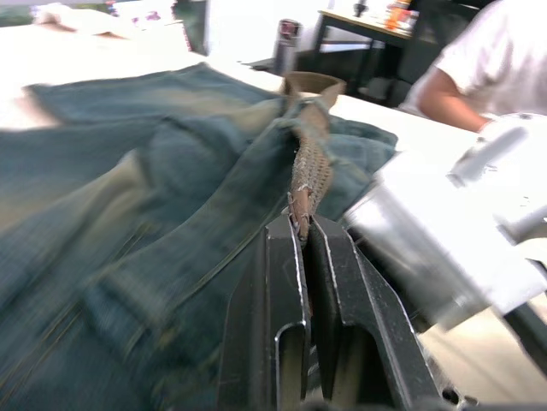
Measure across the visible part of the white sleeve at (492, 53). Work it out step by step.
Actual size ≈ 14.4 cm
Edge pixels: (466, 28), (507, 68)
Size in the image = sqrt((507 - 466)^2 + (68 - 28)^2) = 57 px
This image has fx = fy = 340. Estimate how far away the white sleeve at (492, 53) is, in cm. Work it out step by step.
Distance from the camera = focal length * actual size / size in the image = 340 * 14.4 / 57 = 85.9 cm
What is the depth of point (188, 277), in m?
0.181
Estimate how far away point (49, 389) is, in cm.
13.5
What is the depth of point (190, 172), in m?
0.268
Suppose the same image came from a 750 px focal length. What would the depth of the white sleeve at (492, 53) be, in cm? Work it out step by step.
Distance from the camera = focal length * actual size / size in the image = 750 * 14.4 / 57 = 189.5 cm
